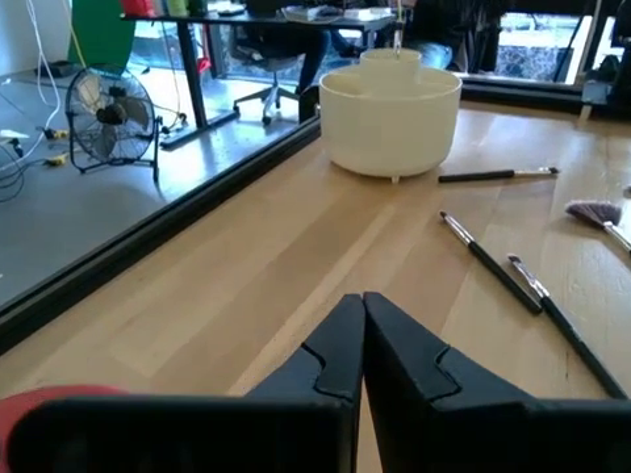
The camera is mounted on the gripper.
Give me the depth of the spot at (210,351). In inches, please. Close to 10.6 inches.
distance from camera to the spot at (238,104) in inches? The depth is 134.6 inches.
The spot at (134,178) or the spot at (67,448): which one is farther away from the camera? I think the spot at (134,178).
For this image, is the camera closer to the spot at (534,267) or not, when compared with the spot at (40,128)? True or false? true
does the camera sit more than 30 inches from the spot at (128,256)
True or false? false
Distance of the spot at (238,104) relative to the spot at (67,448) in inches? About 141.7 inches apart.
What distance is there between the spot at (128,256) and the spot at (210,351) in inches? Looks like 5.1 inches.
So how far is the spot at (134,178) from the spot at (40,128) in inches? About 47.4 inches apart.
